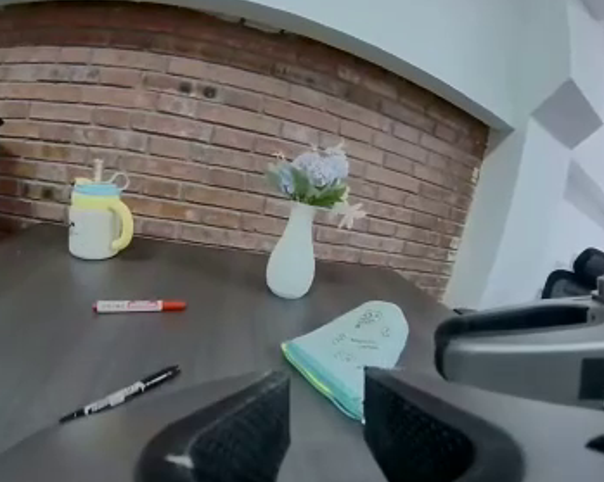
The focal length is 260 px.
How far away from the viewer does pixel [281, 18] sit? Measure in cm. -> Around 57.9 cm.
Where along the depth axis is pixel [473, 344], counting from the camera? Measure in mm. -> Around 100 mm.
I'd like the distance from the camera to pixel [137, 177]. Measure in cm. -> Around 68.7 cm.
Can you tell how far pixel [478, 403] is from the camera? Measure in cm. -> Around 6.0 cm.
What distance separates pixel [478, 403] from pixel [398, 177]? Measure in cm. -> Around 91.4 cm.
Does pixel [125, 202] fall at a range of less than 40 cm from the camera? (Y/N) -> N.
